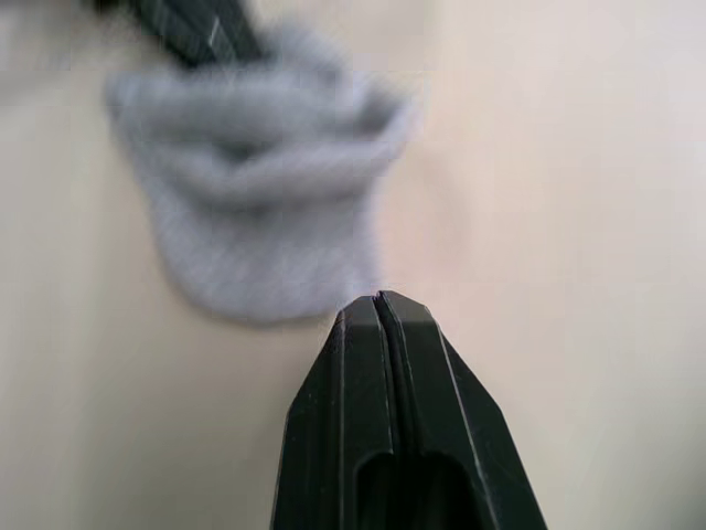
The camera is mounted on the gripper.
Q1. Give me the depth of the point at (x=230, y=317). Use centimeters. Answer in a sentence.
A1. From the lens, the point at (x=230, y=317) is about 12.7 centimeters away.

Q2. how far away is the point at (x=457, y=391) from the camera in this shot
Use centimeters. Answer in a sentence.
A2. From the look of it, the point at (x=457, y=391) is 6.2 centimeters from the camera.

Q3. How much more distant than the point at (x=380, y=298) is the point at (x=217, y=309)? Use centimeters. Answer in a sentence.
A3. How much farther the point at (x=217, y=309) is than the point at (x=380, y=298) from the camera: 3.8 centimeters.

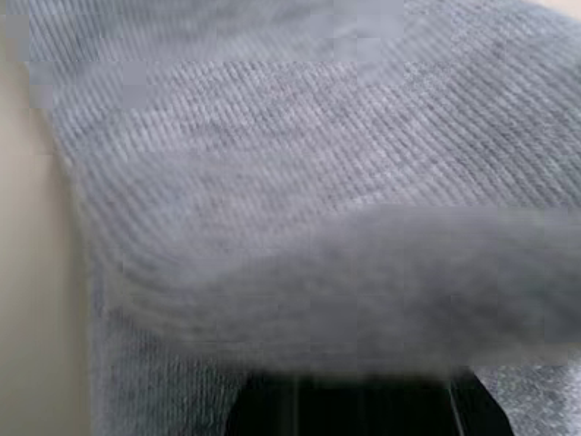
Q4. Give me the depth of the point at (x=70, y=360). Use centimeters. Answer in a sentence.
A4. From the lens, the point at (x=70, y=360) is about 9.1 centimeters away.

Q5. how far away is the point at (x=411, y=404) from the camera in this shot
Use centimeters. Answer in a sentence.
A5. From the look of it, the point at (x=411, y=404) is 6.6 centimeters from the camera.

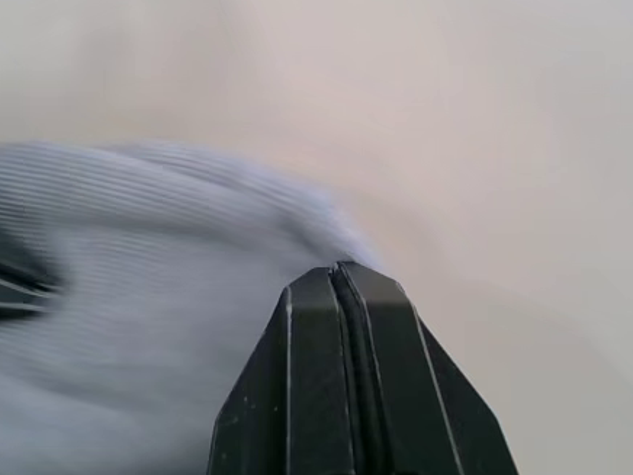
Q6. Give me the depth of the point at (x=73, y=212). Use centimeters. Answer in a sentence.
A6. From the lens, the point at (x=73, y=212) is about 11.3 centimeters away.

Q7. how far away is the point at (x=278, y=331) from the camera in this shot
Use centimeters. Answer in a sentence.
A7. From the look of it, the point at (x=278, y=331) is 7.1 centimeters from the camera.

